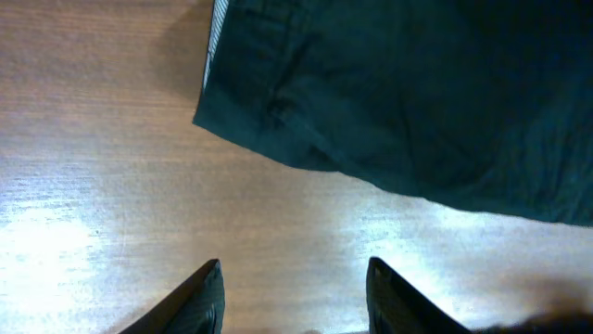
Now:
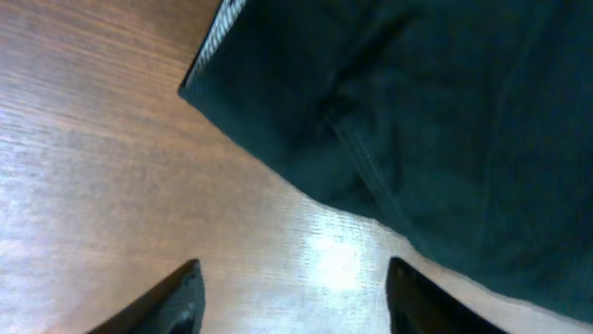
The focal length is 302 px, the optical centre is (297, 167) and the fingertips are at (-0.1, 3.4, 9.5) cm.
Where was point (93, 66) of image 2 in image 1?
[152, 124]
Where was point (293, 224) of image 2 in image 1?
[291, 190]
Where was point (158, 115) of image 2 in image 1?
[191, 142]
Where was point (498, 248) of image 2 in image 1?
[434, 171]
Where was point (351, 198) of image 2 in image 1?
[312, 159]
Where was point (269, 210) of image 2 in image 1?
[272, 184]
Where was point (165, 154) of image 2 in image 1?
[200, 164]
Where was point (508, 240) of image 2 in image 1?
[441, 164]
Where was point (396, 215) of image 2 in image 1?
[346, 163]
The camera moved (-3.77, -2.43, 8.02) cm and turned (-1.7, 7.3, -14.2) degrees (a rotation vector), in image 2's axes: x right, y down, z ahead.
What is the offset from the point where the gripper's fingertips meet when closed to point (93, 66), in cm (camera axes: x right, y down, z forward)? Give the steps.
Same point in image 1: (152, 124)
Lens distortion: small
Without the rotation = (152, 124) rotated by (1.7, -7.3, 14.2) degrees = (118, 69)
Parallax in x = 118 − 93 = 25 px
Pixels from centre = 118 − 297 = -179 px
Depth = (focal length × move right − pixels from centre × move ahead) / parallax = (302 × (-3.77) − (-179) × 8.02) / 25 = (-1138.54 − (-1435.58)) / 25 = 297.04 / 25 = 11.9 cm
Right of the camera ≈ -8.2 cm
Down from the camera ≈ -4.1 cm
Offset = (right, down, depth) − fingertips = (-8.2, -4.1, 11.9) − (-0.1, 3.4, 9.5) = (-8.1, -7.5, 2.4) cm
Is that point where the fingertips would close? no
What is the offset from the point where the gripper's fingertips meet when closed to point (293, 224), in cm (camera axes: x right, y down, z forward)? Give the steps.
Same point in image 1: (291, 190)
Lens distortion: small
Without the rotation = (291, 190) rotated by (1.7, -7.3, 14.2) degrees = (248, 174)
Parallax in y = 174 − 224 = -50 px
Pixels from centre = 174 − 167 = 7 px
Depth = (focal length × move down − pixels from centre × move ahead) / parallax = (302 × (-2.43) − 7 × 8.02) / (-50) = (-733.86 − 56.14) / (-50) = -790 / (-50) = 15.8 cm
Right of the camera = (x − centre x) × depth / focal length = (293 − 297) × 15.8 / 302 = -0.2 cm
Down from the camera = (y − centre y) × depth / focal length = (224 − 167) × 15.8 / 302 = 3.0 cm
Offset = (right, down, depth) − fingertips = (-0.2, 3.0, 15.8) − (-0.1, 3.4, 9.5) = (-0.1, -0.4, 6.3) cm
Is that point where the fingertips would close? no
